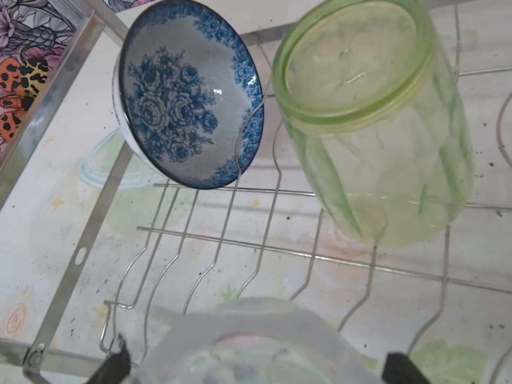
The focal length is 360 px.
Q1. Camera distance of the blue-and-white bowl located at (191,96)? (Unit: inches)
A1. Around 11.3 inches.

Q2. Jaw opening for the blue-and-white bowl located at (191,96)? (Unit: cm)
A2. The blue-and-white bowl located at (191,96): about 10.3 centimetres.

